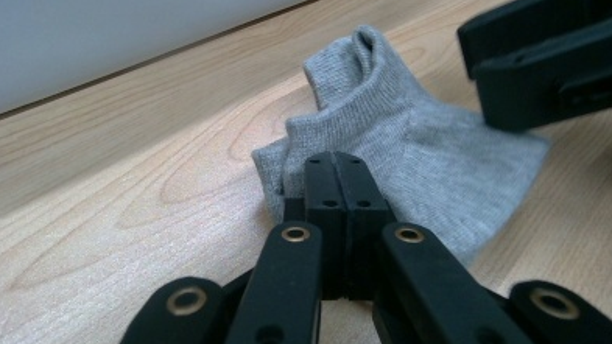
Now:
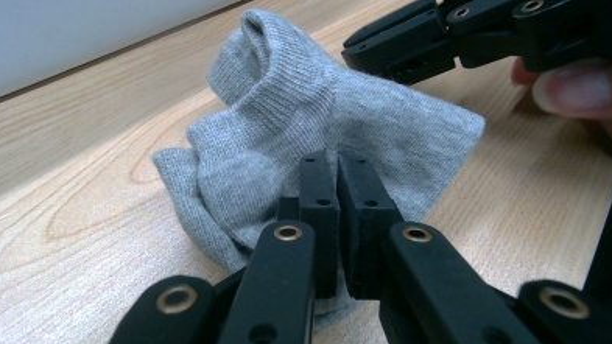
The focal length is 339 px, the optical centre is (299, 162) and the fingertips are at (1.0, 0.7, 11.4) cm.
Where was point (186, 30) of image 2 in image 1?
[267, 22]
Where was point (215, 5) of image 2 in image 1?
[293, 0]
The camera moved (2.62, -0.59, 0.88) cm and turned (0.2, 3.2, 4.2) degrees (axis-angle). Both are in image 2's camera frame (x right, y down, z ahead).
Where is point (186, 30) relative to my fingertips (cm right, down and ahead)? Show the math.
In image 1: (267, 22)
Lens distortion: small
With the camera's turn undone = (267, 22) rotated by (-0.2, -3.2, -4.2) degrees = (238, 26)
Shift in x = 238 - 186 = 52 px
Pixels from centre = 238 - 299 = -61 px
Depth = (focal length · move right - pixels from centre · move ahead) / shift = (339 · 2.62 - (-61) · 0.88) / 52 = (888.18 - (-53.68)) / 52 = 941.86 / 52 = 18.1 cm
Right of the camera = (x - centre x) · depth / focal length = (186 - 299) · 18.1 / 339 = -6.0 cm
Down from the camera = (y - centre y) · depth / focal length = (30 - 162) · 18.1 / 339 = -7.0 cm
From the fingertips = (right, down, depth) - fingertips = (-6.0, -7.0, 18.1) - (1.0, 0.7, 11.4) = (-7.0, -7.7, 6.7) cm
Between the fingers? no
